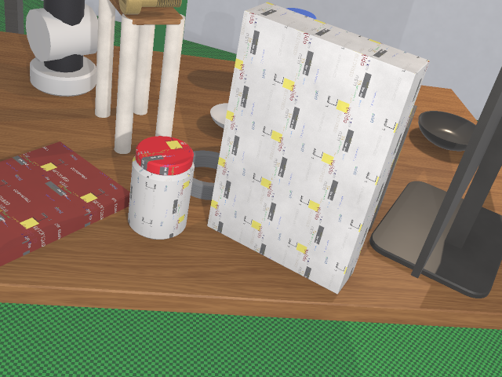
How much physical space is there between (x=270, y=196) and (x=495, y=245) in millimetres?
365

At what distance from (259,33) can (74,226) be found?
32.8 cm

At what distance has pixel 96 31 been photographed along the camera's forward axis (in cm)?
101.6

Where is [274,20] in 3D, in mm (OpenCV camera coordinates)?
(25, -177, 640)

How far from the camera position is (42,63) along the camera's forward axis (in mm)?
1043

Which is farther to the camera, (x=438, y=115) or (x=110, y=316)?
(x=110, y=316)

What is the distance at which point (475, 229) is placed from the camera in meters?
0.902

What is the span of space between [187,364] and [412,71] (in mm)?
1240

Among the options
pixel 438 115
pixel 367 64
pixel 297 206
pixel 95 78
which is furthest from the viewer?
pixel 438 115

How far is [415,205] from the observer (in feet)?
3.044

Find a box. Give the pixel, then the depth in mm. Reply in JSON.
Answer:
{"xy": [310, 140], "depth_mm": 675}

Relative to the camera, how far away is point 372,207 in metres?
0.698

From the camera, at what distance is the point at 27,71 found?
1085 millimetres

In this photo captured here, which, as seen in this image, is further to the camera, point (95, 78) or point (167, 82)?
point (95, 78)

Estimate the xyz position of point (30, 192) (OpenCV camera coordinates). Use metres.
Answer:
(-0.281, 0.004, 0.777)

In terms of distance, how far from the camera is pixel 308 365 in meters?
1.701

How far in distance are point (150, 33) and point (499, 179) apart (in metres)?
0.641

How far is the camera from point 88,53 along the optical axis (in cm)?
104.0
